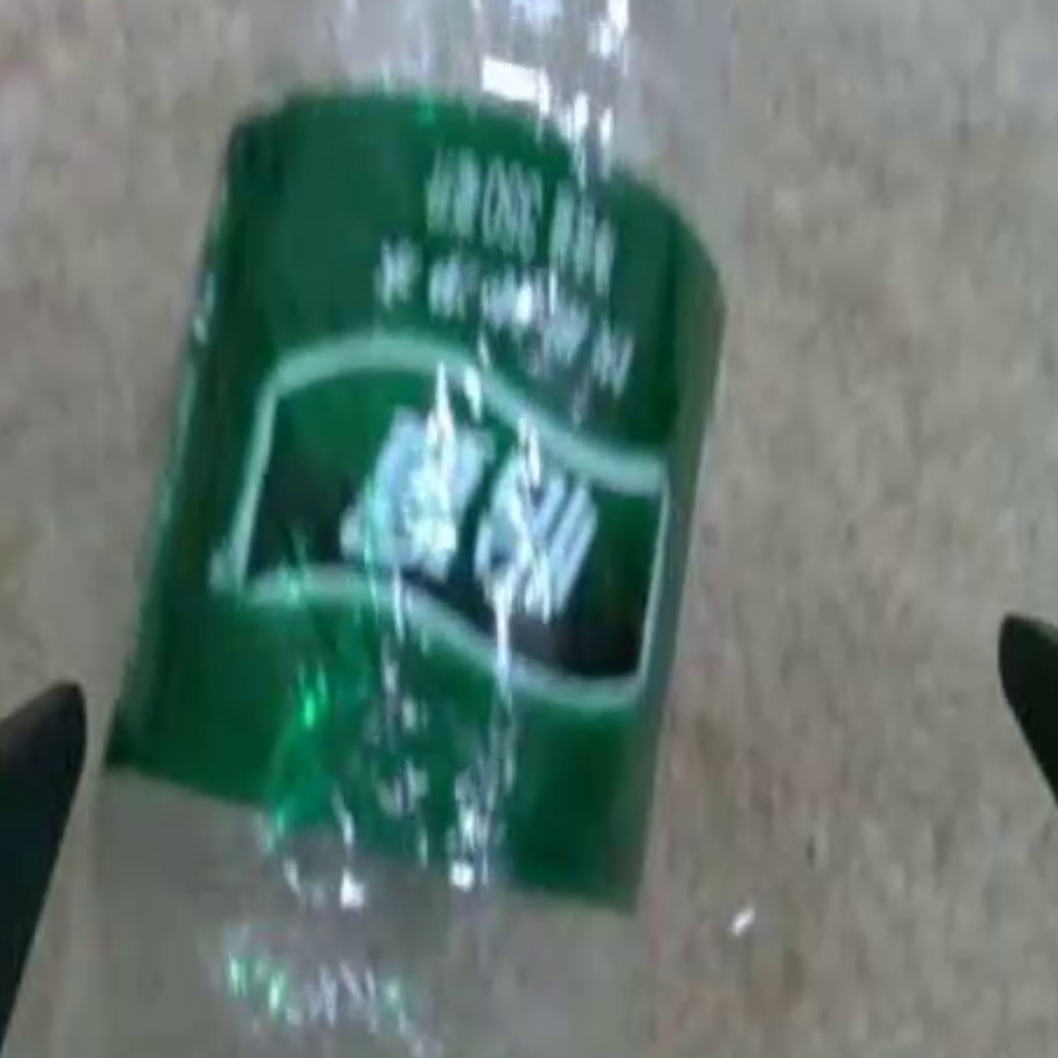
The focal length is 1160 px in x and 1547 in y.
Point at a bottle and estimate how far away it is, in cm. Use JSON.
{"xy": [342, 984], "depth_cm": 10.0}
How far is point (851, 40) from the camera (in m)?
0.19
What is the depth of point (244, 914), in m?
0.10
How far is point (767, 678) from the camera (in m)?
0.17
